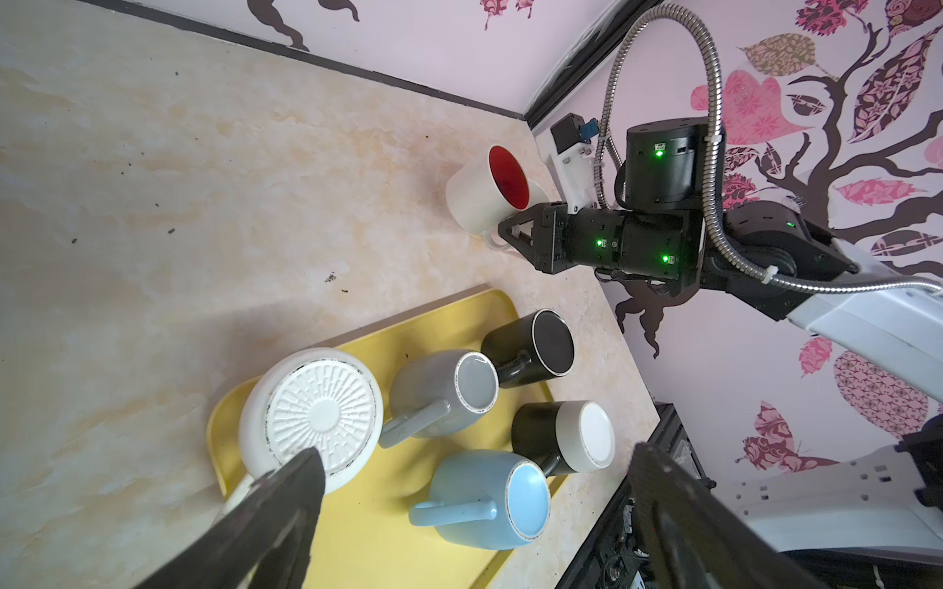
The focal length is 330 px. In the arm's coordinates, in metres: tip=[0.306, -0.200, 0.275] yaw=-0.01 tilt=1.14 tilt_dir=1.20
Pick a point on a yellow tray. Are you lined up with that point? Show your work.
Yellow tray: pixel (368, 548)
Spot straight below the gripper: (286, 487)
Gap right in the picture ≈ 0.078 m
Gap up in the picture ≈ -0.043 m
Picture right, in the arm's axes = (cos(yaw), sin(yaw)) = (cos(-0.01), sin(-0.01)) = (1.000, -0.010)
Picture up, in the arm's axes = (-sin(yaw), cos(yaw)) = (0.010, 1.000)
Move = gap right · picture right + gap up · picture up = 0.078 · (1.000, -0.010) + (-0.043) · (0.010, 1.000) = (0.078, -0.044) m
New position = tip + move = (0.306, -0.200) + (0.078, -0.044) = (0.384, -0.244) m
Length of the move = √(0.078² + (-0.044)²) = 0.090 m
Lined up (within 0.02 m)? 0.090 ≥ 0.02, so no
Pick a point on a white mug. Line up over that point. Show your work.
White mug: pixel (486, 191)
Spot straight below the gripper: (286, 487)
Gap right in the picture ≈ 0.110 m
Gap up in the picture ≈ 0.275 m
Picture right, in the arm's axes = (cos(yaw), sin(yaw)) = (cos(-0.01), sin(-0.01)) = (1.000, -0.010)
Picture up, in the arm's axes = (-sin(yaw), cos(yaw)) = (0.010, 1.000)
Move = gap right · picture right + gap up · picture up = 0.110 · (1.000, -0.010) + 0.275 · (0.010, 1.000) = (0.113, 0.274) m
New position = tip + move = (0.306, -0.200) + (0.113, 0.274) = (0.419, 0.074) m
Length of the move = √(0.113² + 0.274²) = 0.296 m
Lined up to begin with (within 0.02 m)? 0.296 ≥ 0.02, so no
